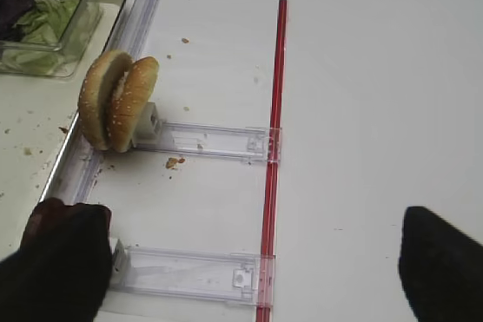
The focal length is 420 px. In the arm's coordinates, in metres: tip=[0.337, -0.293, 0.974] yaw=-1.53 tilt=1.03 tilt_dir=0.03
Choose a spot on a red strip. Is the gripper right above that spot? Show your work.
Red strip: at (267, 232)
Where the gripper would land: below the image
Offset right in the image: about 0.016 m
Offset up in the image: about 0.096 m
Image right, in the arm's axes = (cos(yaw), sin(yaw)) = (cos(-1.53), sin(-1.53)) = (0.041, -0.999)
Image up, in the arm's axes = (-sin(yaw), cos(yaw)) = (0.999, 0.041)
Move = offset right * image right + offset up * image up = 0.016 * (0.041, -0.999) + 0.096 * (0.999, 0.041) = (0.097, -0.012) m
Target = tip + move = (0.337, -0.293) + (0.097, -0.012) = (0.434, -0.305) m
Length of the move = sqrt(0.097^2 + (-0.012)^2) = 0.098 m
Lined up (within 0.02 m)? 0.098 >= 0.02, so no
